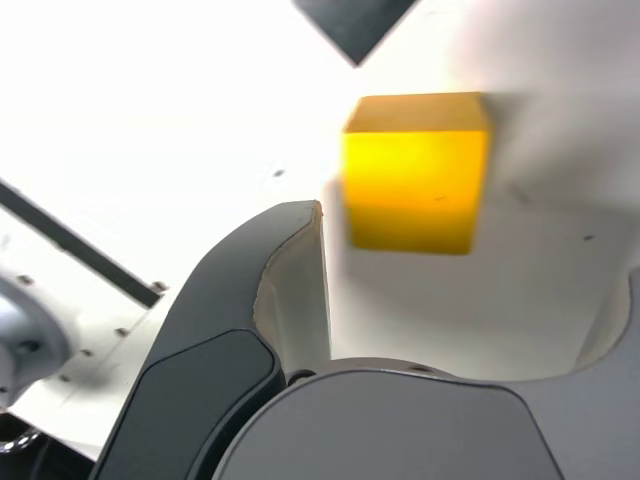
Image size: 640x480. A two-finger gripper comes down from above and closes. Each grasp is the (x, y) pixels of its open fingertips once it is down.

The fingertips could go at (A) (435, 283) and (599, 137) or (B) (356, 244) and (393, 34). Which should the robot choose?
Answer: B

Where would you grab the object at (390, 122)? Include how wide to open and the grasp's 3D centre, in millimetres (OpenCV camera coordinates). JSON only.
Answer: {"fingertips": [[327, 158], [506, 159]], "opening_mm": 62, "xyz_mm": [34, -29, 138]}

